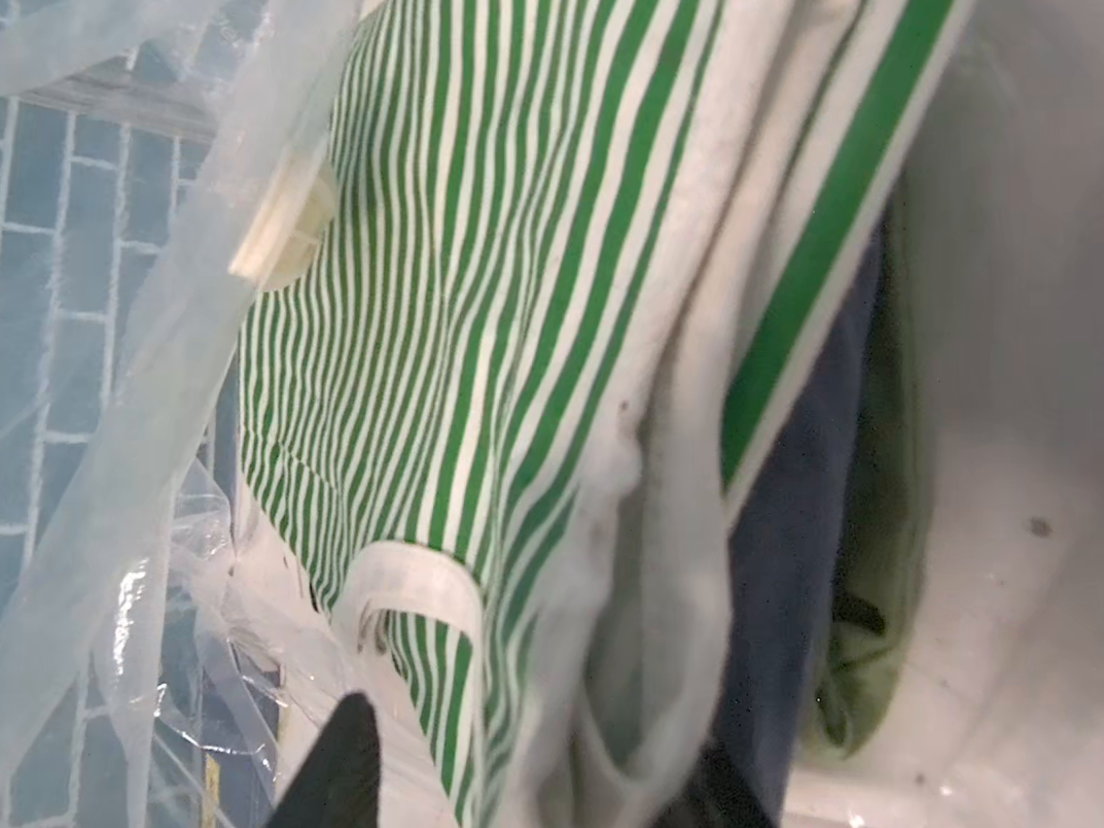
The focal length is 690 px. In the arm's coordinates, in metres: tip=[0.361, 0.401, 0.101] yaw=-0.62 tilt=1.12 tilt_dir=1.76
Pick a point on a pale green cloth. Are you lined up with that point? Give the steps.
Pale green cloth: at (879, 539)
Going straight down, the gripper lands at: (816, 646)
Offset right in the image ≈ 0.011 m
Offset up in the image ≈ 0.019 m
Image right, in the arm's axes = (cos(yaw), sin(yaw)) = (cos(-0.62), sin(-0.62)) = (0.814, -0.581)
Image up, in the arm's axes = (-sin(yaw), cos(yaw)) = (0.581, 0.814)
Move = offset right * image right + offset up * image up = 0.011 * (0.814, -0.581) + 0.019 * (0.581, 0.814) = (0.020, 0.009) m
New position = tip + move = (0.361, 0.401) + (0.020, 0.009) = (0.381, 0.410) m
Length of the move = sqrt(0.020^2 + 0.009^2) = 0.022 m
Lined up (within 0.02 m)? 0.022 >= 0.02, so no
